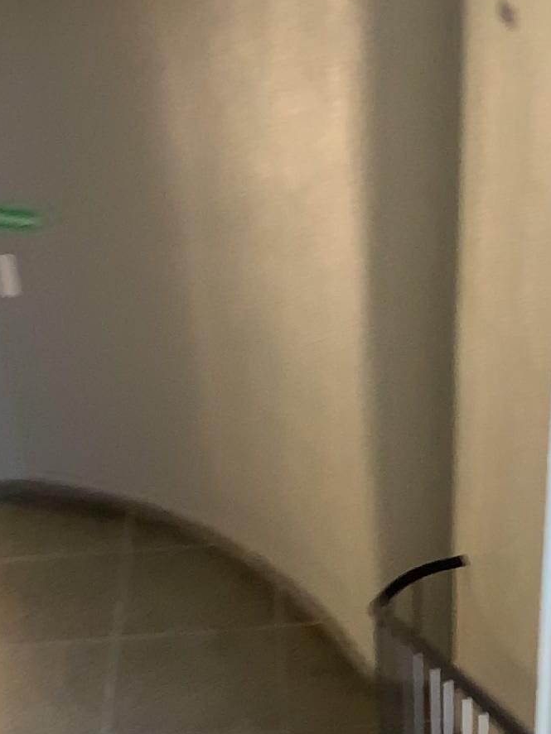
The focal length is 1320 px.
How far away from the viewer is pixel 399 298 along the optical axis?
15.0 ft

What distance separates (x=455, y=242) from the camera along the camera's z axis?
14.4 feet

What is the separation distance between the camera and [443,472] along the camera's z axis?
4945 millimetres

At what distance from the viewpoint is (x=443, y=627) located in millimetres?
4707

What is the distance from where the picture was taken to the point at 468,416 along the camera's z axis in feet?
14.6
